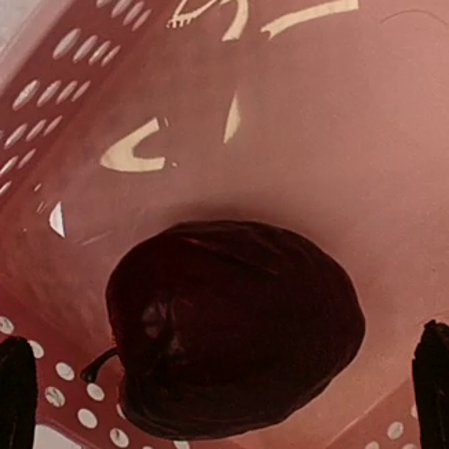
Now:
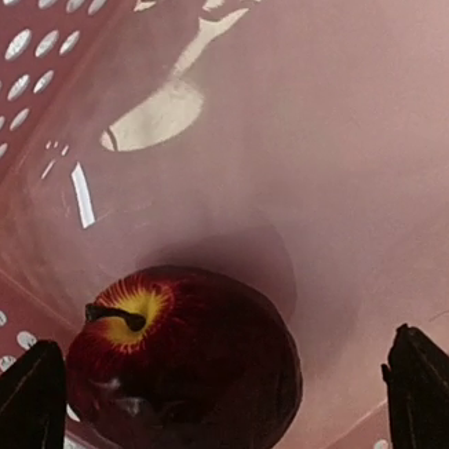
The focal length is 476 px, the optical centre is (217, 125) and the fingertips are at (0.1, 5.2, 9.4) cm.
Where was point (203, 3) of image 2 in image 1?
[226, 30]
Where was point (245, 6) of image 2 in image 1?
[263, 36]
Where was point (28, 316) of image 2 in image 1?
[34, 325]
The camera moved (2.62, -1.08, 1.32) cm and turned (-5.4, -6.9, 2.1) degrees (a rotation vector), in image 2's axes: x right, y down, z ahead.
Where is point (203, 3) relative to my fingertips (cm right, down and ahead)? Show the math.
In image 1: (226, 30)
Lens distortion: small
Corrected for the turn = (226, 30) rotated by (5.4, 6.9, -2.1) degrees = (280, -20)
Parallax in x = 280 - 203 = 77 px
Pixels from centre = 280 - 217 = 63 px
Depth = (focal length × move right - pixels from centre × move ahead) / parallax = (476 × 2.62 - 63 × 1.32) / 77 = (1247.12 - 83.16) / 77 = 1163.96 / 77 = 15.1 cm
Right of the camera = (x - centre x) × depth / focal length = (203 - 217) × 15.1 / 476 = -0.4 cm
Down from the camera = (y - centre y) × depth / focal length = (3 - 125) × 15.1 / 476 = -3.9 cm
From the fingertips = (right, down, depth) - fingertips = (-0.4, -3.9, 15.1) - (0.1, 5.2, 9.4) = (-0.5, -9.1, 5.7) cm
If I closed now, would that point be between the fingertips? no
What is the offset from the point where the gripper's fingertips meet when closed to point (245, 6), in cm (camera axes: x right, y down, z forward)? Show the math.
In image 1: (263, 36)
Lens distortion: small
Corrected for the turn = (263, 36) rotated by (5.4, 6.9, -2.1) degrees = (319, -16)
Parallax in x = 319 - 245 = 74 px
Pixels from centre = 319 - 217 = 102 px
Depth = (focal length × move right - pixels from centre × move ahead) / parallax = (476 × 2.62 - 102 × 1.32) / 74 = (1247.12 - 134.64) / 74 = 1112.48 / 74 = 15.0 cm
Right of the camera = (x - centre x) × depth / focal length = (245 - 217) × 15.0 / 476 = 0.9 cm
Down from the camera = (y - centre y) × depth / focal length = (6 - 125) × 15.0 / 476 = -3.8 cm
From the fingertips = (right, down, depth) - fingertips = (0.9, -3.8, 15.0) - (0.1, 5.2, 9.4) = (0.8, -9.0, 5.6) cm
If I closed now, would that point be between the fingertips? no
